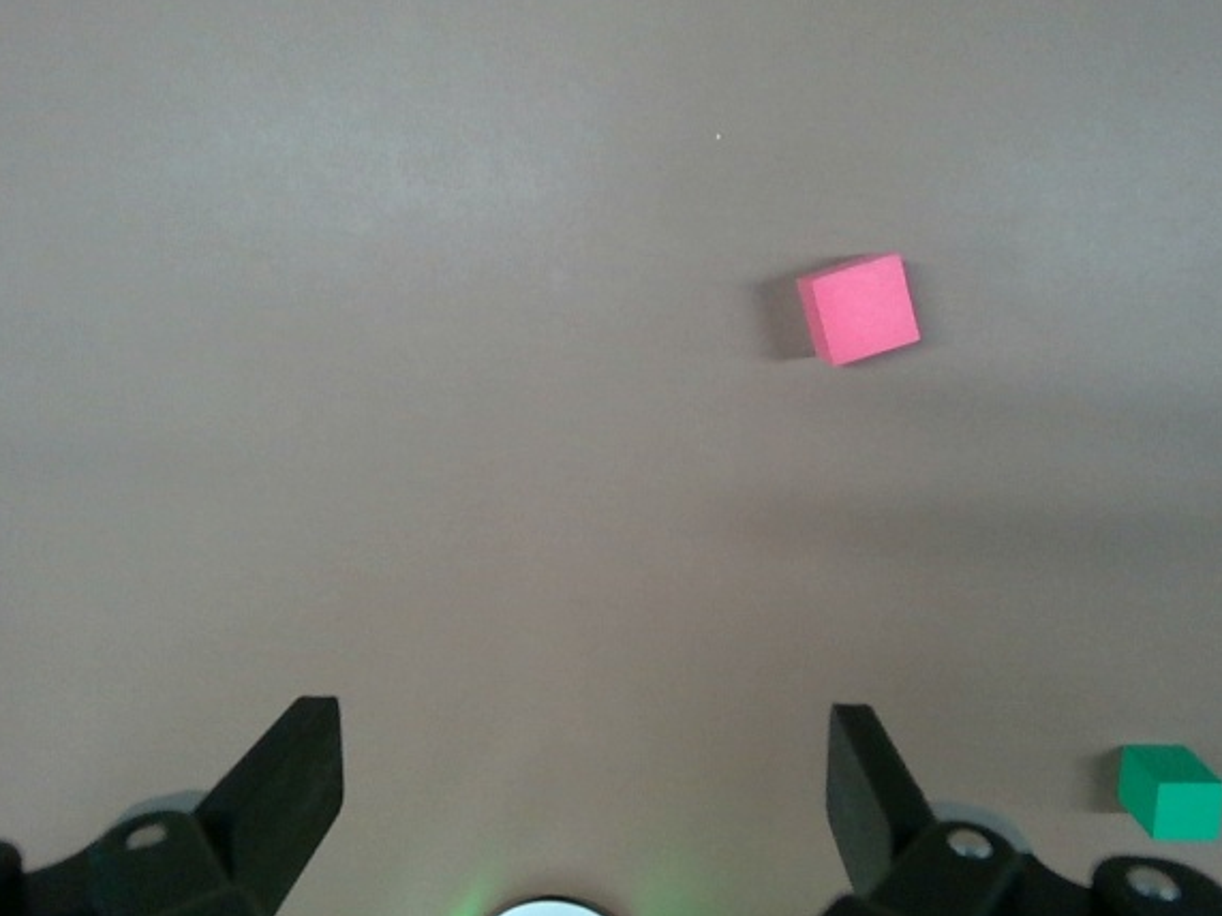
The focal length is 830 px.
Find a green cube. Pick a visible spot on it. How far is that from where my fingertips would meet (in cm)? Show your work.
Where the fingertips would meet: pixel (585, 750), depth ~ 16.4 cm
Green cube: pixel (1171, 792), depth ~ 62.4 cm
Forward = object depth - fingertip depth = 62.4 - 16.4 = 46.0 cm
Right of the fingertips ~ 41.5 cm
Down from the fingertips ~ 20.8 cm
Straight-line distance = sqrt(forward**2 + right**2 + down**2) = sqrt(46.0**2 + 41.5**2 + 20.8**2) = 65.4 cm
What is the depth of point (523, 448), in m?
0.63
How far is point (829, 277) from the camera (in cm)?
54.3
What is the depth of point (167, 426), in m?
0.64
